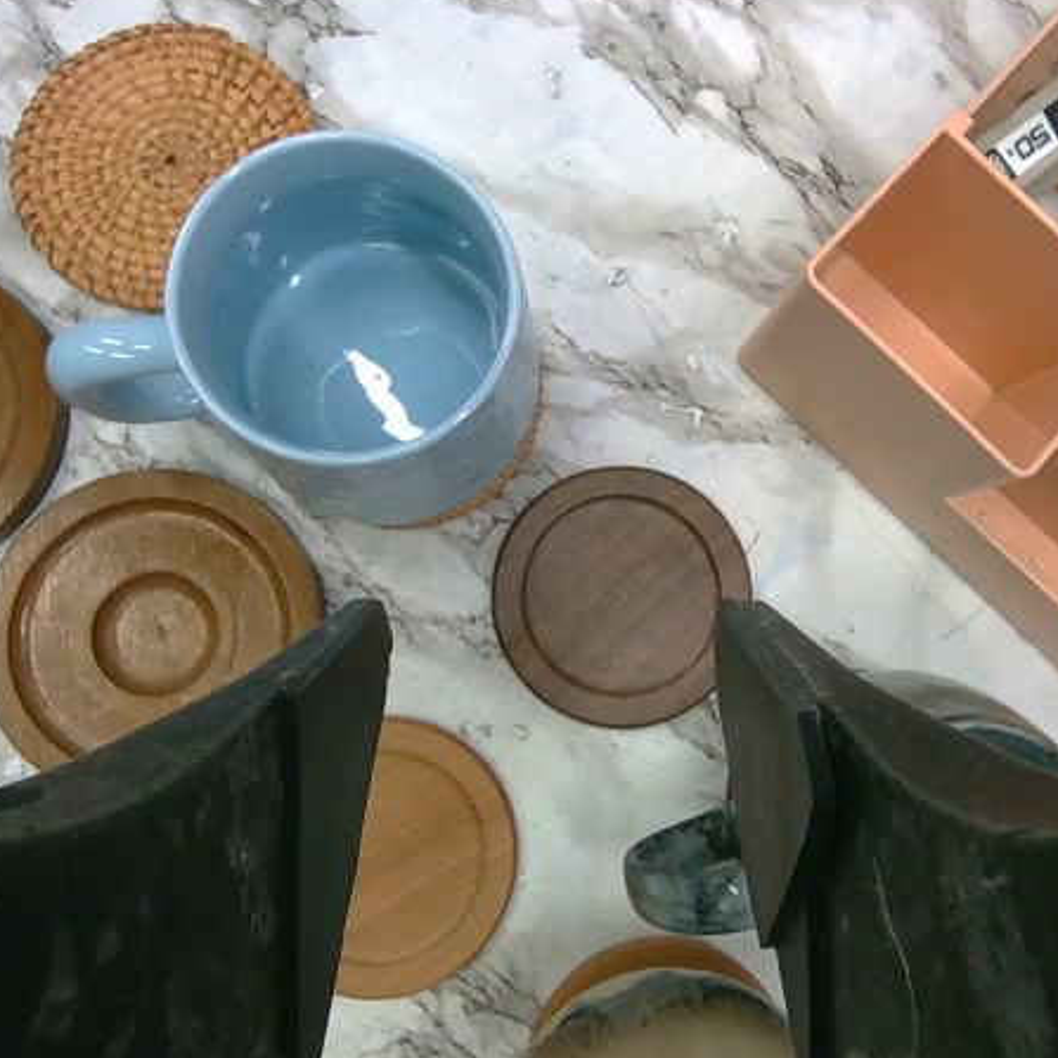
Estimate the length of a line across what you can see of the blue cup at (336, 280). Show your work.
Real size ≈ 9.1 cm
Edges: (259, 458), (398, 141)
Size in the image = √((398 - 259)² + (458 - 141)²) = 346 px
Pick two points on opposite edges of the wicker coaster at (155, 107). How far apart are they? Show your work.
Real size ≈ 10.3 cm
Edges: (47, 259), (235, 40)
Size in the image = √((235 - 47)² + (259 - 40)²) = 289 px
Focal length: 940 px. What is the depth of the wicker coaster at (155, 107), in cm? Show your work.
Distance = focal length × real size / size in the image = 940 × 10.3 / 289 = 33.5 cm
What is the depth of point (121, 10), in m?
0.34
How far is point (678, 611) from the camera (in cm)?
32.2
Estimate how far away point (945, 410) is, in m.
0.25
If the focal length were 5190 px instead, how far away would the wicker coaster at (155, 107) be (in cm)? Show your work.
Distance = focal length × real size / size in the image = 5190 × 10.3 / 289 = 185.0 cm
